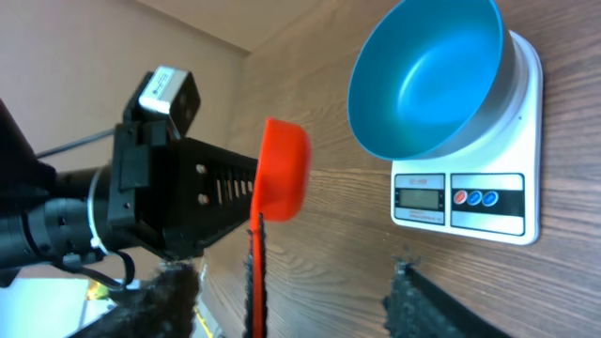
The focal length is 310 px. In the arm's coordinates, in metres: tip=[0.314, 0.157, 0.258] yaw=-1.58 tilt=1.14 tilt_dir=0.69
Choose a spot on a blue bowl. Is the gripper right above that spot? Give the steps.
Blue bowl: at (428, 64)
Spot straight below the gripper: (573, 278)
Offset right in the picture ≈ -0.064 m
Offset up in the picture ≈ 0.224 m
Picture right, in the arm's axes = (cos(yaw), sin(yaw)) = (cos(-1.58), sin(-1.58)) = (-0.009, -1.000)
Picture up, in the arm's axes = (-sin(yaw), cos(yaw)) = (1.000, -0.009)
Move = offset right · picture right + offset up · picture up = -0.064 · (-0.009, -1.000) + 0.224 · (1.000, -0.009) = (0.225, 0.062) m
Target = tip + move = (0.314, 0.157) + (0.225, 0.062) = (0.539, 0.219) m
Distance to move = √(0.225² + 0.062²) = 0.233 m
Lined up (within 0.02 m)? 0.233 ≥ 0.02, so no
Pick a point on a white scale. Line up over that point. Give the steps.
White scale: at (466, 192)
Spot straight below the gripper: (573, 278)
Offset right in the picture ≈ -0.061 m
Offset up in the picture ≈ 0.079 m
Picture right, in the arm's axes = (cos(yaw), sin(yaw)) = (cos(-1.58), sin(-1.58)) = (-0.009, -1.000)
Picture up, in the arm's axes = (-sin(yaw), cos(yaw)) = (1.000, -0.009)
Move = offset right · picture right + offset up · picture up = -0.061 · (-0.009, -1.000) + 0.079 · (1.000, -0.009) = (0.080, 0.060) m
Target = tip + move = (0.314, 0.157) + (0.080, 0.060) = (0.394, 0.217) m
Distance to move = √(0.080² + 0.060²) = 0.100 m
Already lined up (within 0.02 m)? 0.100 ≥ 0.02, so no
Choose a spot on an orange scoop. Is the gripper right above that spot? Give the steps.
Orange scoop: at (285, 158)
Spot straight below the gripper: (573, 278)
Offset right in the picture ≈ -0.046 m
Offset up in the picture ≈ 0.061 m
Picture right, in the arm's axes = (cos(yaw), sin(yaw)) = (cos(-1.58), sin(-1.58)) = (-0.009, -1.000)
Picture up, in the arm's axes = (-sin(yaw), cos(yaw)) = (1.000, -0.009)
Move = offset right · picture right + offset up · picture up = -0.046 · (-0.009, -1.000) + 0.061 · (1.000, -0.009) = (0.061, 0.045) m
Target = tip + move = (0.314, 0.157) + (0.061, 0.045) = (0.375, 0.202) m
Distance to move = √(0.061² + 0.045²) = 0.076 m
Lined up (within 0.02 m)? 0.076 ≥ 0.02, so no
